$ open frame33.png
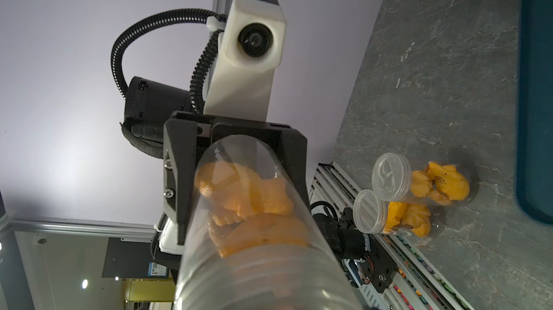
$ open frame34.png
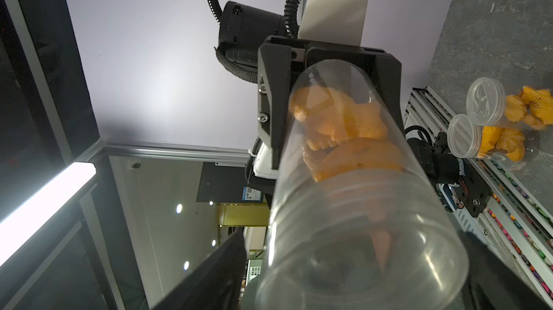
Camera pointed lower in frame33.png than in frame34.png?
no
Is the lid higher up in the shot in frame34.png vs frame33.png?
yes
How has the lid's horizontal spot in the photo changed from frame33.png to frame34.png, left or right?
right
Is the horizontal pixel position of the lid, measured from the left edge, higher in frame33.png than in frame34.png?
no
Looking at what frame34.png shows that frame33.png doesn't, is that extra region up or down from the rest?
down
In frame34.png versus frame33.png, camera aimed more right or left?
left
